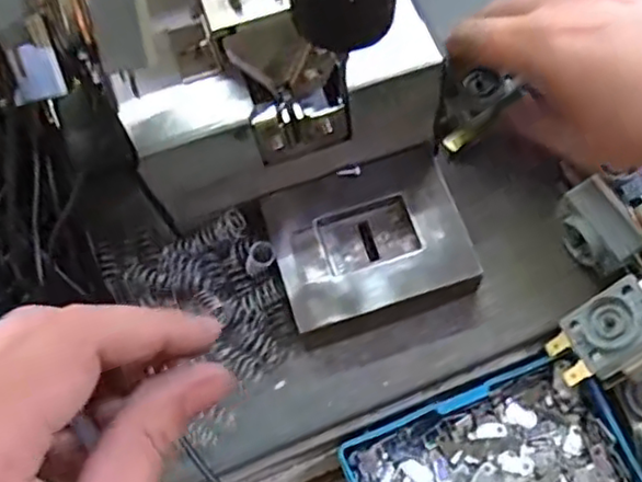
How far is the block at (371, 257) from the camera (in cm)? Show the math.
Edge pixels: (281, 274), (461, 216)
Actual size: about 8.3 cm
Size in pixels = sqrt((461 - 281)^2 + (274 - 216)^2) = 189 px
Focal length: about 700 px
Distance = focal length * actual size / size in pixels = 700 * 8.3 / 189 = 30.7 cm
